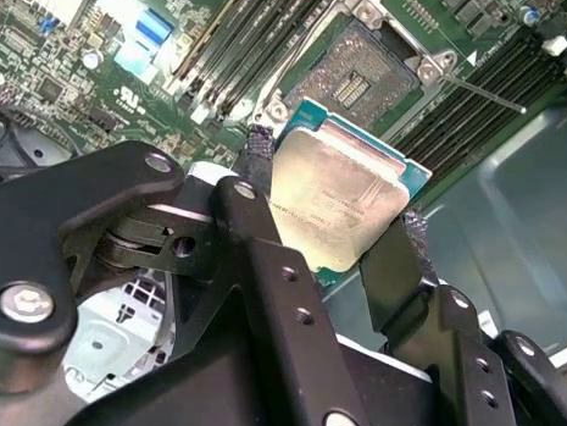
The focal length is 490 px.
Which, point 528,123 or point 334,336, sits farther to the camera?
point 528,123

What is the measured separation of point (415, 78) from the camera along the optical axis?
0.876ft

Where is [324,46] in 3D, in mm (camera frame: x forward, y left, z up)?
(260, -22, 88)

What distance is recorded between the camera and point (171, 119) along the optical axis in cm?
28.9

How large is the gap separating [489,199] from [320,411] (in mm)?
239

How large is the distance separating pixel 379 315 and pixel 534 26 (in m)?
0.196

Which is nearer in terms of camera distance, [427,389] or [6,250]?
[6,250]

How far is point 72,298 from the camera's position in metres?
0.066

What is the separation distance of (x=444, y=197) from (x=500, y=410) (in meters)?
0.235

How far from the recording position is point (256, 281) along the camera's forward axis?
82 millimetres

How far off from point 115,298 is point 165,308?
31 mm

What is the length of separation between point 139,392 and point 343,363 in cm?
3.0

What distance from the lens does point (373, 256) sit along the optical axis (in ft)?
0.501

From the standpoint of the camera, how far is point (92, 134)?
297 millimetres

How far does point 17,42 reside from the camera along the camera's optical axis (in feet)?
0.882

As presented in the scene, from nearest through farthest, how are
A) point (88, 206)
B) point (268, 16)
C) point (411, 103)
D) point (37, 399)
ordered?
point (37, 399) < point (88, 206) < point (268, 16) < point (411, 103)

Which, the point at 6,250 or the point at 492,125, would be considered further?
the point at 492,125

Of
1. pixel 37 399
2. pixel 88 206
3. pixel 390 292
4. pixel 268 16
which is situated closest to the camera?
pixel 37 399

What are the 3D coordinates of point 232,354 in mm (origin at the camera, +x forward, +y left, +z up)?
(74, 8, -22)

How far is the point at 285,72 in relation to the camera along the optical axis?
0.269 m

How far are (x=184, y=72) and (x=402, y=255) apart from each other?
18.3 cm

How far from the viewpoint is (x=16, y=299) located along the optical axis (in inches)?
2.40

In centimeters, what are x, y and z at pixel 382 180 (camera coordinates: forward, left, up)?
(14.0, -2.9, 0.9)
